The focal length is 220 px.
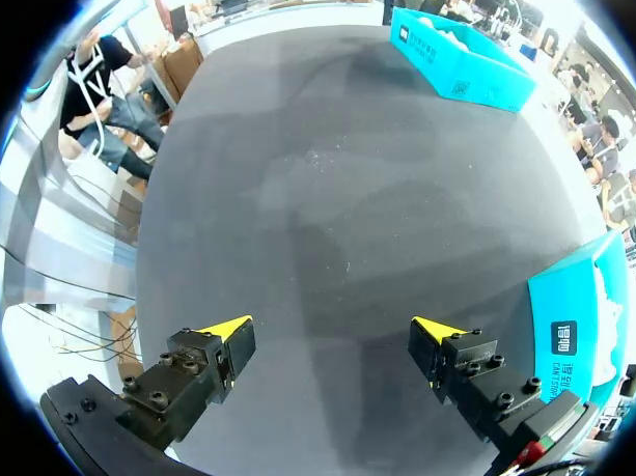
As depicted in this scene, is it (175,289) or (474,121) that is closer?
(175,289)

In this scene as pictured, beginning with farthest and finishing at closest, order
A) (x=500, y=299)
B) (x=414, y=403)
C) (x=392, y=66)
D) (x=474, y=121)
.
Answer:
(x=392, y=66) > (x=474, y=121) > (x=500, y=299) > (x=414, y=403)

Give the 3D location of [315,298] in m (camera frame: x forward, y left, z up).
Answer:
(0.252, 0.003, -0.071)

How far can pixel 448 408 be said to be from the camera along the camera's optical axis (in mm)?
186

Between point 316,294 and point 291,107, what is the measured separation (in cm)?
33.8

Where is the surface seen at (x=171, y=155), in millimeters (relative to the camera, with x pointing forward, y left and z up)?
(356, 307, 172)

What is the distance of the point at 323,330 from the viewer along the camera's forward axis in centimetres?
23.9

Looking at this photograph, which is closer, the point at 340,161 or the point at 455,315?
the point at 455,315

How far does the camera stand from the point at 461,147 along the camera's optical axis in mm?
307

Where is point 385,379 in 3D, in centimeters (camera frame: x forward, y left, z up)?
(21.3, -7.8, -17.0)

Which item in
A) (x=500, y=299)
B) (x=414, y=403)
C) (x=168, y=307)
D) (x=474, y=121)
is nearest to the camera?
(x=414, y=403)

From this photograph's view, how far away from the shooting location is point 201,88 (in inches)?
17.18

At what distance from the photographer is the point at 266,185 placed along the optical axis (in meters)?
0.307

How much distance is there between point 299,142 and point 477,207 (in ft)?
0.994

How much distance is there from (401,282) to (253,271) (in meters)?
0.185

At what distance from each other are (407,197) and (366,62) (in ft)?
1.344

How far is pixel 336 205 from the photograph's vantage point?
28.7 cm

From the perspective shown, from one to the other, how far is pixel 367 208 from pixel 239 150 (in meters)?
0.235

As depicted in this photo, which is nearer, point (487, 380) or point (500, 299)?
point (487, 380)

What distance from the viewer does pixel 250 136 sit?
1.127 ft

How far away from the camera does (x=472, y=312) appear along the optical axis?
225 millimetres

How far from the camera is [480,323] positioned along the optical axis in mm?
219

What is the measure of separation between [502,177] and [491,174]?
1.23 inches
